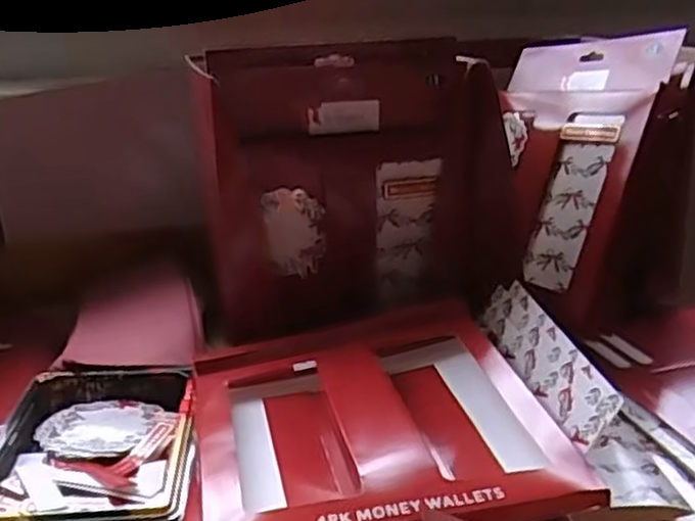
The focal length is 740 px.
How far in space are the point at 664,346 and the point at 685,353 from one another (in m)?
0.018

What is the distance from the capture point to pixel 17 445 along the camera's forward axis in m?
0.451

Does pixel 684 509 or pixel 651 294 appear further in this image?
pixel 651 294

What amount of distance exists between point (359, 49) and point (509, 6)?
0.375 meters

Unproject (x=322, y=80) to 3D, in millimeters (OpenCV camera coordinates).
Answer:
(-19, -135, 548)

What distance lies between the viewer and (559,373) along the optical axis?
435 millimetres

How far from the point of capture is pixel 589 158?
1.925 feet

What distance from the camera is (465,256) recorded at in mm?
593

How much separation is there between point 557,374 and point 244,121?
0.914 feet

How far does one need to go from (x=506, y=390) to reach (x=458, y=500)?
0.112m

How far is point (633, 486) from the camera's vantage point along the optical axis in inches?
16.36

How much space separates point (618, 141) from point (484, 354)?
21.4 centimetres

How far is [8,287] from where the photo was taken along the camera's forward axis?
0.738 meters

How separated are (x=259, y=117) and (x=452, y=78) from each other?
0.150 m

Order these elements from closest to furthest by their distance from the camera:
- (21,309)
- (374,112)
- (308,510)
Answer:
(308,510) → (374,112) → (21,309)

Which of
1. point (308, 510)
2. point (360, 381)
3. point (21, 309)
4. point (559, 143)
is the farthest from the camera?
point (21, 309)

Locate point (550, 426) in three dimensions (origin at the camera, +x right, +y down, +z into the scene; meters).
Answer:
(0.113, 0.092, 0.408)

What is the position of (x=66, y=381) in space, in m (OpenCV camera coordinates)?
(-0.197, 0.085, 0.517)

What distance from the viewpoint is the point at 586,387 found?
40.7cm

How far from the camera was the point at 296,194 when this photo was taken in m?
0.555

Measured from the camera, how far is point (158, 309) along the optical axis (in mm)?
629

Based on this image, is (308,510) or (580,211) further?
(580,211)
